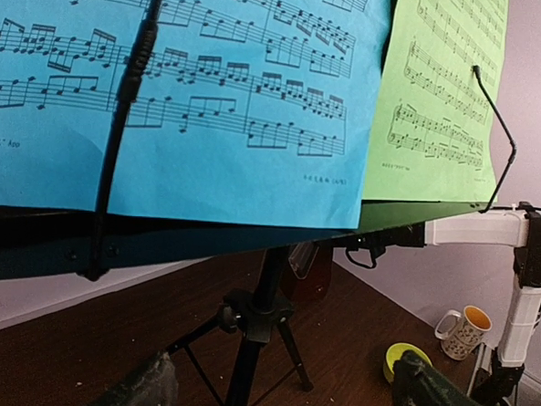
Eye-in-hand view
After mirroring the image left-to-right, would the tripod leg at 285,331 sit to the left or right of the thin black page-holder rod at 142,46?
left

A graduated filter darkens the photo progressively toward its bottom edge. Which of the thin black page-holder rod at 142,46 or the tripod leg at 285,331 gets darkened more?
the tripod leg

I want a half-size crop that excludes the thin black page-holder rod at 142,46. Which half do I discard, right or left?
left

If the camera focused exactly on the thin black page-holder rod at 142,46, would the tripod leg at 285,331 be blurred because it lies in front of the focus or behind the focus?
behind the focus

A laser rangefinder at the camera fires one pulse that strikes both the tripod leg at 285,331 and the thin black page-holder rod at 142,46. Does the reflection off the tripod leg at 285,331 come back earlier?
no

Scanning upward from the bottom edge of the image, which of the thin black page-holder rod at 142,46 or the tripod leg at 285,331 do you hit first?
the tripod leg

